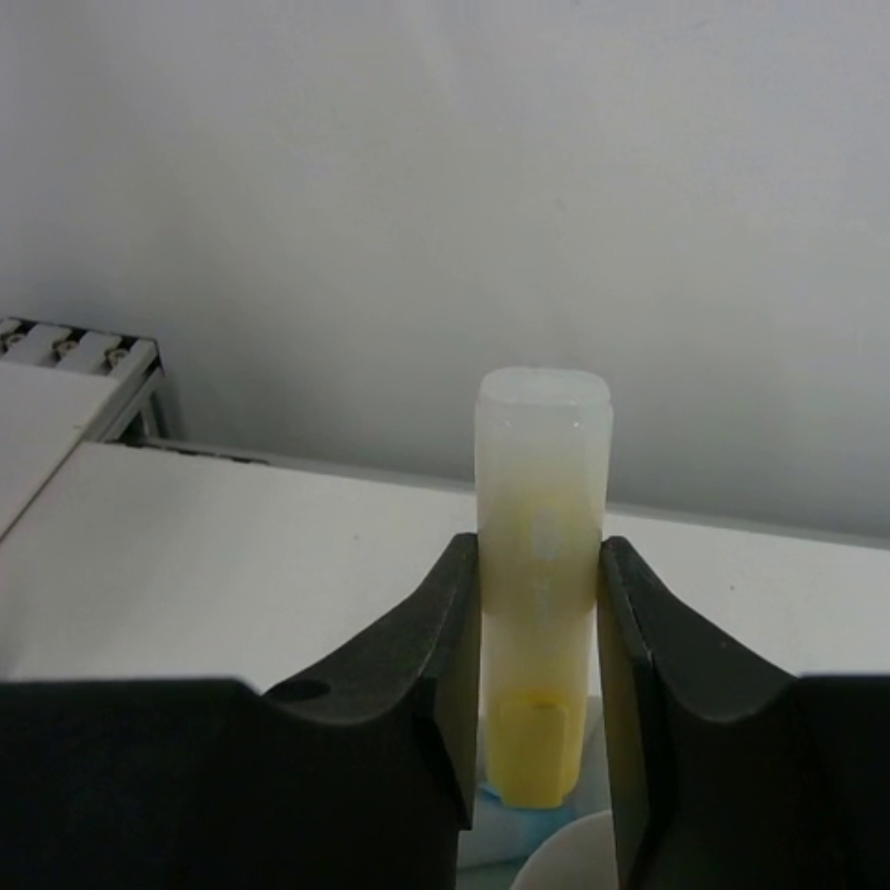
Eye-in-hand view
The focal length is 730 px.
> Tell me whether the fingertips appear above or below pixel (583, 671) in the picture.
above
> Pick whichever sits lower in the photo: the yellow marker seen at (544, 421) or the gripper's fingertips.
the gripper's fingertips
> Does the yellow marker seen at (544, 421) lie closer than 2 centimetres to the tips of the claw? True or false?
false
